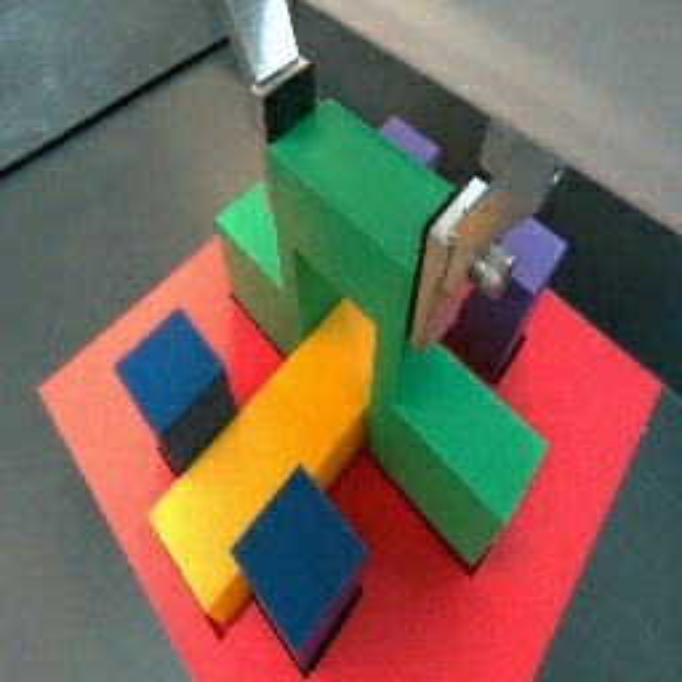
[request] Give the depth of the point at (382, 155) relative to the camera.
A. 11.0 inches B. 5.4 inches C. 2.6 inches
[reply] B
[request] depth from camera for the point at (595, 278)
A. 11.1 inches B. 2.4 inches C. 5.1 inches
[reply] A
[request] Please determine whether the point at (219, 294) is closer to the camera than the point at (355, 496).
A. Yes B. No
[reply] B
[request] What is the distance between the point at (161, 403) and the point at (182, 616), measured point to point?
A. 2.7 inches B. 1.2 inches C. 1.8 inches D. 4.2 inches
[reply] A
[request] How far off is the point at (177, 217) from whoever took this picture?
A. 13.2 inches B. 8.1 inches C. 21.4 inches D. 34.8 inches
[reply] A
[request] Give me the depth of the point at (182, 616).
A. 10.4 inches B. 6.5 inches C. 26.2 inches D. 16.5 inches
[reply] B
